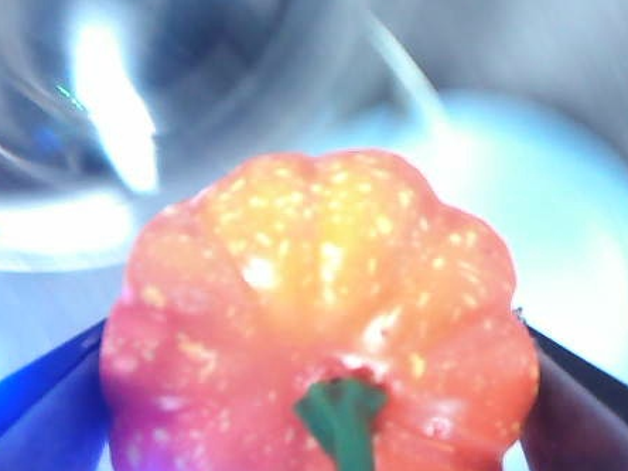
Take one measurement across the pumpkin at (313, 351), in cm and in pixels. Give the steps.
Real size ≈ 7.3 cm
Opposite edges: (101, 351), (535, 351)
Size in pixels = 535 - 101 = 434 px
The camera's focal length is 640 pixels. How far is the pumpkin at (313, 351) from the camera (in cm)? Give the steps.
Distance = focal length × real size / size in pixels = 640 × 7.3 / 434 = 10.8 cm
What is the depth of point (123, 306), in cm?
10.7
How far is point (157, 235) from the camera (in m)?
0.108
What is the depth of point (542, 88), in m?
0.326
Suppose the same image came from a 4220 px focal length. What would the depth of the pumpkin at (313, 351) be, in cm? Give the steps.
Distance = focal length × real size / size in pixels = 4220 × 7.3 / 434 = 71.0 cm
